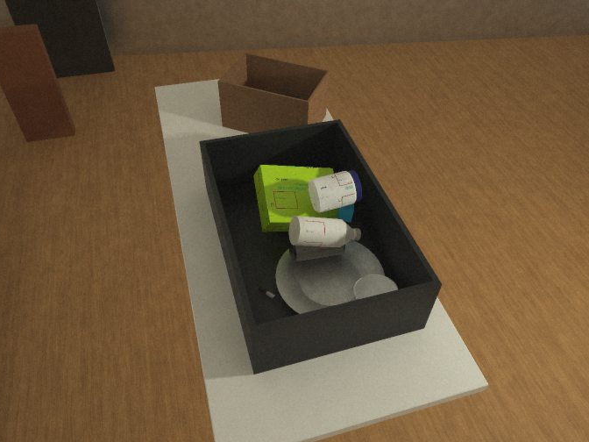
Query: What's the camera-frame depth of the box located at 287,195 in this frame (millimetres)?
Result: 1216 millimeters
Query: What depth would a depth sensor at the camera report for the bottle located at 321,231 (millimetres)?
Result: 1114 millimeters
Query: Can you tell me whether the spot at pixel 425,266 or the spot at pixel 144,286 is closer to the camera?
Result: The spot at pixel 425,266
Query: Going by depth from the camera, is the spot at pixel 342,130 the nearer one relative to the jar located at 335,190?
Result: No
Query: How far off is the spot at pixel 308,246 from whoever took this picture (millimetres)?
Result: 1176 millimeters
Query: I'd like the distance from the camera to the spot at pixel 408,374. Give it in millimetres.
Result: 1027 millimeters
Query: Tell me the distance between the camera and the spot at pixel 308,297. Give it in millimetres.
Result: 1148 millimeters
